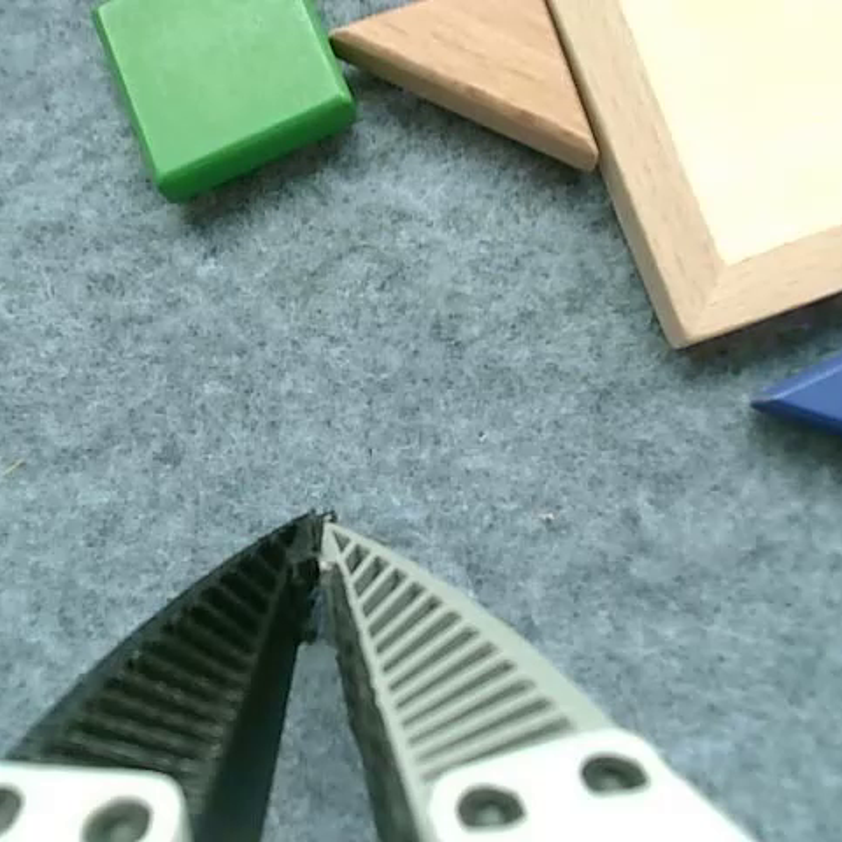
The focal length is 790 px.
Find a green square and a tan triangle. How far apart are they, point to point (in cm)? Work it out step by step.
Green square: pixel (232, 83), depth ≈ 13.0 cm
Tan triangle: pixel (486, 60), depth ≈ 12.6 cm
Difference across the image ≈ 4.1 cm
Depth difference = 13.0 − 12.6 = 0.4 cm
Straight-line distance = √(difference across the image² + depth difference²) = √(4.1² + 0.4²) = 4.1 cm
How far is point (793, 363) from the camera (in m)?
0.128
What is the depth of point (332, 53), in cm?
13.0
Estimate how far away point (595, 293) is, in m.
0.132
